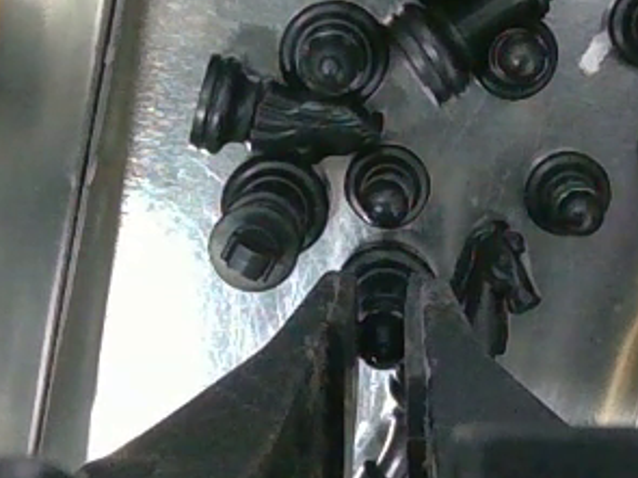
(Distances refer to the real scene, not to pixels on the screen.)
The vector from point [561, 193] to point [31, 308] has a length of 10 cm.
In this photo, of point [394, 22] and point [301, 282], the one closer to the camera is point [394, 22].
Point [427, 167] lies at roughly 17 cm from the camera.
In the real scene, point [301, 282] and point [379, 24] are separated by 5 cm, point to point.
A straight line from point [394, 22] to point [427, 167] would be 3 cm long.
